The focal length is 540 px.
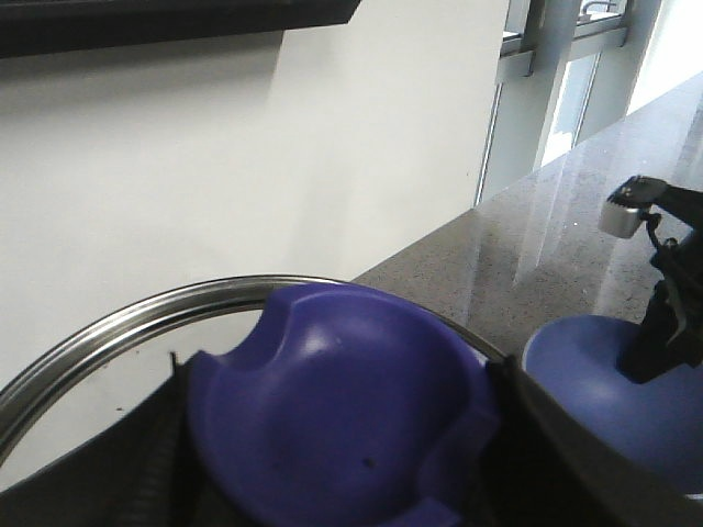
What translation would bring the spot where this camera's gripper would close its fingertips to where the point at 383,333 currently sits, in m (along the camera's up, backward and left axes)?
(0.013, -0.005, -0.008)

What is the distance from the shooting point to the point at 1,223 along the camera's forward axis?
0.32m

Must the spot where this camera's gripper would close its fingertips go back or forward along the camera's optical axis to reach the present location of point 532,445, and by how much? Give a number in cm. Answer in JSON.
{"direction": "back", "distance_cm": 3.0}

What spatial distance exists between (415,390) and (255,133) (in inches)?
14.12

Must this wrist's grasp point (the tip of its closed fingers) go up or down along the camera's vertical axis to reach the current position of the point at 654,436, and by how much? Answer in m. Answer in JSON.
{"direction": "down", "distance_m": 0.118}

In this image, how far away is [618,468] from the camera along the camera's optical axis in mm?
76

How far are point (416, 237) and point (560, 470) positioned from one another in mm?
652

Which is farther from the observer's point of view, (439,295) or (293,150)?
(439,295)

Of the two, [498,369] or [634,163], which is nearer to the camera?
[498,369]

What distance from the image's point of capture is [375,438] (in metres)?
0.10

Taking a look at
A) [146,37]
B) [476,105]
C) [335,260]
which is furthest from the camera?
[476,105]

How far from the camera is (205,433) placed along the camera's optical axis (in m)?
0.09

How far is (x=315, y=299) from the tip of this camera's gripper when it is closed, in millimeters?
22

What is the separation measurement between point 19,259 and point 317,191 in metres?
0.27

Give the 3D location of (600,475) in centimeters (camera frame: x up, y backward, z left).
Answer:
(-3.1, -7.3, -3.3)

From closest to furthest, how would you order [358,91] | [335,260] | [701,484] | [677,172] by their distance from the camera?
[701,484] < [358,91] < [335,260] < [677,172]

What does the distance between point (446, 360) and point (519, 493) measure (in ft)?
0.10

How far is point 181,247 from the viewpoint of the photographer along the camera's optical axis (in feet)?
1.39

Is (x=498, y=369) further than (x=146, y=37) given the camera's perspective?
No

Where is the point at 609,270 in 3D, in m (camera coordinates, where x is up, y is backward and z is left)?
(-0.037, -0.694, -0.327)

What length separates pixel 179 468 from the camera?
88 mm

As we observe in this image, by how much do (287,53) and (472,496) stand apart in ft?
1.31

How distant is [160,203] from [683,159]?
40.54 inches

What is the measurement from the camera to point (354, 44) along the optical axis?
488 millimetres

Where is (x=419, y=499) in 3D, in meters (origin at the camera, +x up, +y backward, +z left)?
(-0.046, -0.097, -0.012)

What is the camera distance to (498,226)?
77.6 centimetres

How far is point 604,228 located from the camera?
408 millimetres
